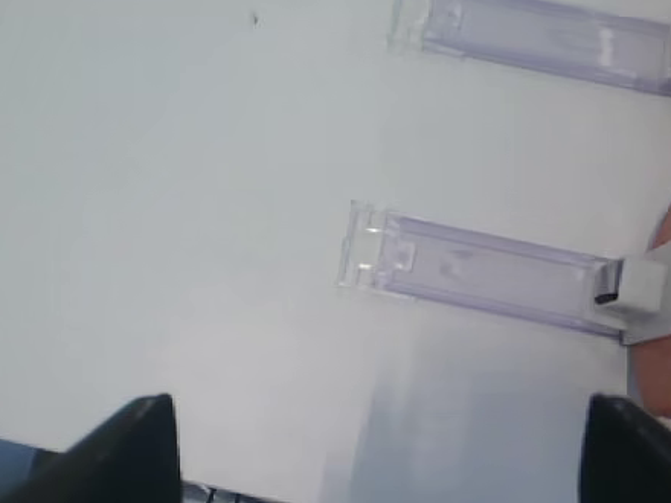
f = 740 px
Distance of point (374, 461) from the lens?

Approx. 31.2 cm.

How far is point (374, 461) to point (319, 98)?

Approx. 16.1 cm.

Any idea how far point (494, 476) is from the bare worktop near (118, 147)?

Approx. 21.6 cm.

what depth is the bare worktop near (118, 147) at

Approx. 33.7 cm.

